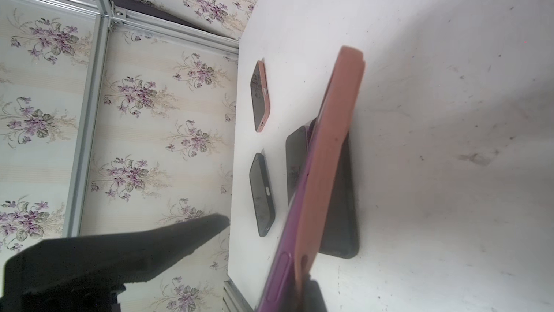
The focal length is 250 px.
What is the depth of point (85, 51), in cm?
69.4
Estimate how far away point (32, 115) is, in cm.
62.7
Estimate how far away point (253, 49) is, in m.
0.65
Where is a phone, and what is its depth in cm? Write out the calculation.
Position in the image: (263, 200)
Edge pixels: (255, 154), (268, 231)
Apparent size = √((268 − 255)² + (231 − 154)²) = 78 px
Physical size ≈ 15.1 cm
Distance from the camera = focal length × physical size / apparent size = 250 × 15.1 / 78 = 48.4 cm
